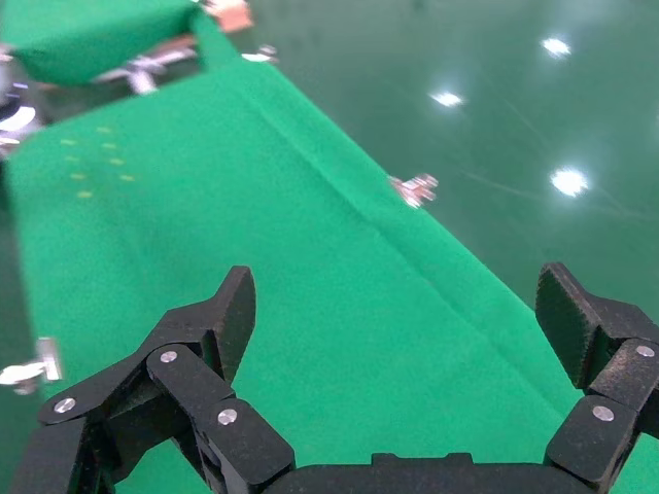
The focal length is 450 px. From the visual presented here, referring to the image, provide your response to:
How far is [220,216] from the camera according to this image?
2.414ft

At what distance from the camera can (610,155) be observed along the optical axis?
669mm

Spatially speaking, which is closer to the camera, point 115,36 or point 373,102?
point 373,102

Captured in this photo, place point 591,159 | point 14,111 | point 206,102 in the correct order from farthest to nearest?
1. point 14,111
2. point 206,102
3. point 591,159

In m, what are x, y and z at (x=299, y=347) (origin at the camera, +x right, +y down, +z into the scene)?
(-0.037, 0.127, 0.574)

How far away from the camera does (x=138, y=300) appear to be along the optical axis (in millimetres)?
655

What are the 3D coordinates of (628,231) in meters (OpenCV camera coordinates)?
(0.414, -0.022, 0.585)

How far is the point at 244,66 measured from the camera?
101.3cm

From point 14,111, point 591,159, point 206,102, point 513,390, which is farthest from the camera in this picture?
point 14,111

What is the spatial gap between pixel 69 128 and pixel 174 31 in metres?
0.529

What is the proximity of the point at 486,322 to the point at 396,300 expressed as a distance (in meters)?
0.118

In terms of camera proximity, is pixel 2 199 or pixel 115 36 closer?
pixel 115 36

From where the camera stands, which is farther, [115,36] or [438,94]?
[115,36]

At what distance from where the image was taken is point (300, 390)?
54.0 cm

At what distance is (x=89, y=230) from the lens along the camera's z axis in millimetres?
754

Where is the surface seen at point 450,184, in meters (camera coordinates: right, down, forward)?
(0.191, -0.098, 0.695)

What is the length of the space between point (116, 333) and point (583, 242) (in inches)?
25.43

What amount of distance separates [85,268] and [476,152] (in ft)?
2.081

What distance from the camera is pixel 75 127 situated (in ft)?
3.101

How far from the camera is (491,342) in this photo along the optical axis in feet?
1.736

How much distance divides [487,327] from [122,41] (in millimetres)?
1221

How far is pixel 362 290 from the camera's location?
60.7 centimetres

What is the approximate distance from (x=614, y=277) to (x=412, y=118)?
0.433 metres
